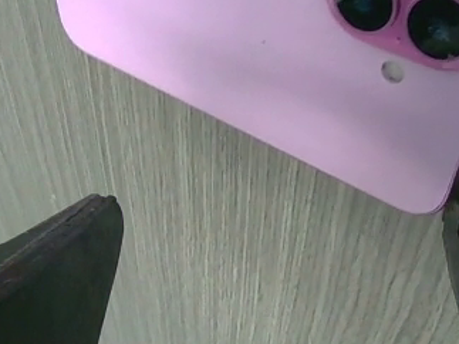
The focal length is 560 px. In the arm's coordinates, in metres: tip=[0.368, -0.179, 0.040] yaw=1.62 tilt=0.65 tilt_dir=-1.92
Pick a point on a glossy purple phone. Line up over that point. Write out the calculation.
Glossy purple phone: pixel (343, 37)
Going straight down, the gripper lands at: (322, 169)
Error right in the picture ≈ 0.004 m
Error up in the picture ≈ 0.043 m
Picture right, in the arm's axes = (cos(yaw), sin(yaw)) = (cos(1.62), sin(1.62)) = (-0.049, 0.999)
Picture up, in the arm's axes = (-sin(yaw), cos(yaw)) = (-0.999, -0.049)
Move = error right · picture right + error up · picture up = 0.004 · (-0.049, 0.999) + 0.043 · (-0.999, -0.049) = (-0.043, 0.002) m
New position = tip + move = (0.368, -0.179) + (-0.043, 0.002) = (0.325, -0.177) m
Distance to move = √((-0.043)² + 0.002²) = 0.043 m
Lined up before moving (within 0.02 m)? 0.043 ≥ 0.02, so no
